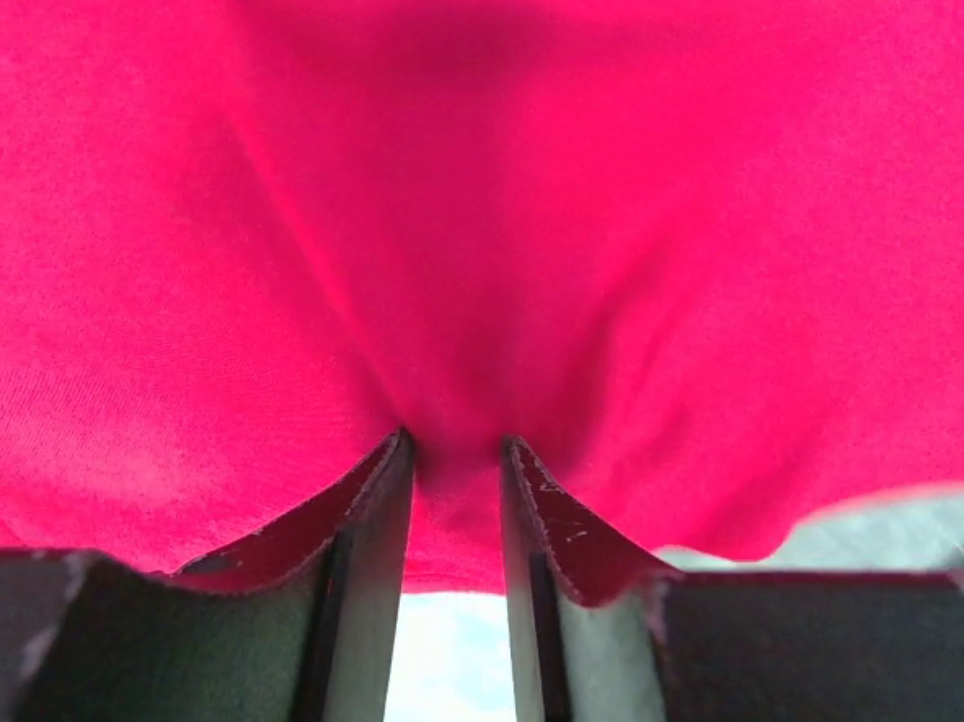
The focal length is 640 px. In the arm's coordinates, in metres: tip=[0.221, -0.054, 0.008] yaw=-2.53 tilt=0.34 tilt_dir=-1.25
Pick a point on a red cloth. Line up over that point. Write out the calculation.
Red cloth: at (666, 230)
Where the gripper would land: (454, 441)
Gap right in the image ≈ 0.045 m
Gap up in the image ≈ 0.049 m
Image right, in the arm's axes = (cos(yaw), sin(yaw)) = (cos(-2.53), sin(-2.53)) = (-0.819, -0.574)
Image up, in the arm's axes = (-sin(yaw), cos(yaw)) = (0.574, -0.819)
Move = gap right × image right + gap up × image up = 0.045 × (-0.819, -0.574) + 0.049 × (0.574, -0.819) = (-0.009, -0.066) m
Target = tip + move = (0.221, -0.054) + (-0.009, -0.066) = (0.212, -0.120) m
Length of the move = √((-0.009)² + (-0.066)²) = 0.067 m
Lined up to begin with (within 0.02 m)? 0.067 ≥ 0.02, so no
